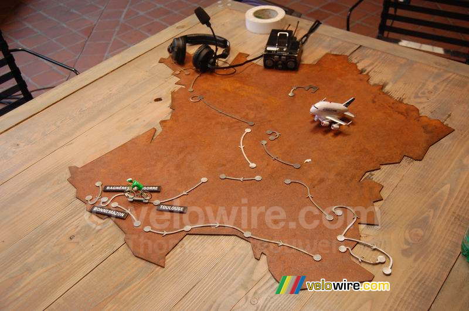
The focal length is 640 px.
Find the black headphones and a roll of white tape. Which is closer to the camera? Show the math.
Black headphones: at (201, 53), depth ≈ 179.5 cm
Roll of white tape: at (264, 19), depth ≈ 197.6 cm
Depths: 179.5 < 197.6
Answer: black headphones
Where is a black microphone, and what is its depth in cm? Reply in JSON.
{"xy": [207, 23], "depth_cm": 181.9}
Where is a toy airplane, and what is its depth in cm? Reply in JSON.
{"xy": [331, 113], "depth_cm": 159.9}
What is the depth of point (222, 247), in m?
1.39
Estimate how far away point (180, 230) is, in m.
1.42
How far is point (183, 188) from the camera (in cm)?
149.7
